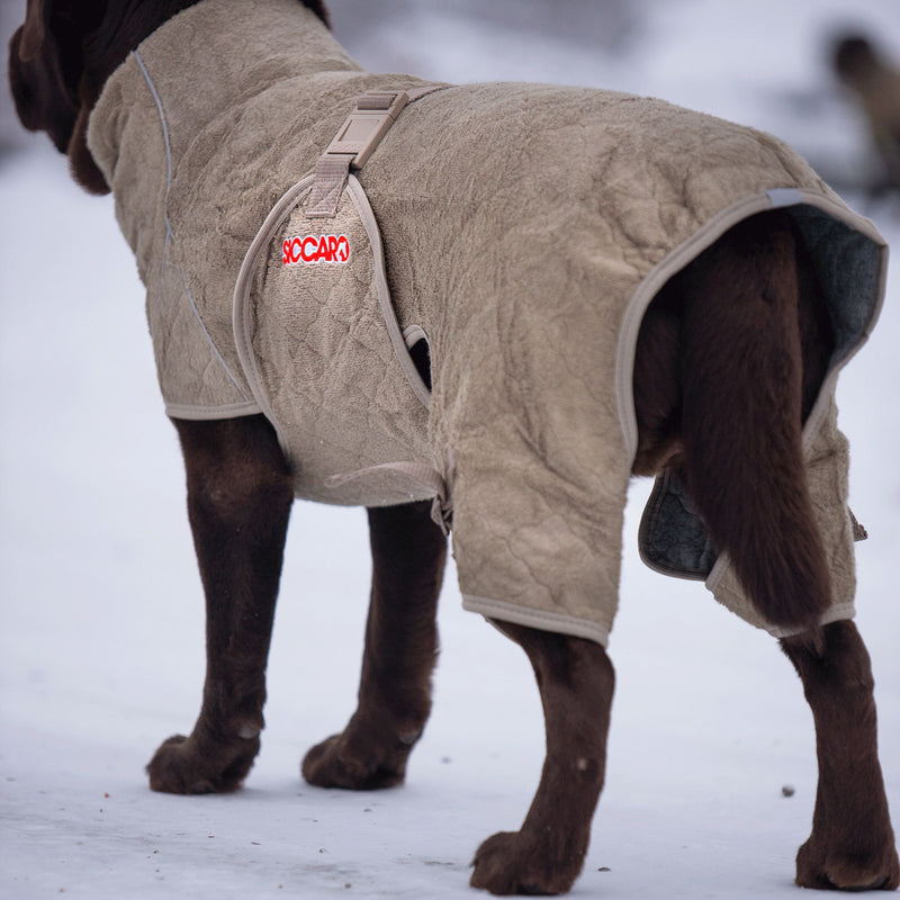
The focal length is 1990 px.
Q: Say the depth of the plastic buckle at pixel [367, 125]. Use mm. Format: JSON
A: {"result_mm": 1599}
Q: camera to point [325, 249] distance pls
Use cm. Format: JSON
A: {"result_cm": 157.6}
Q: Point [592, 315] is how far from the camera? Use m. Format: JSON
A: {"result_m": 1.383}
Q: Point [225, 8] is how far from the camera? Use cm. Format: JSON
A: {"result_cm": 186.9}
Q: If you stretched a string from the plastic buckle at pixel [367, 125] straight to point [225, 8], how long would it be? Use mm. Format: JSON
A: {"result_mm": 342}
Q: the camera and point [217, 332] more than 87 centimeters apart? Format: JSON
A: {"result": true}
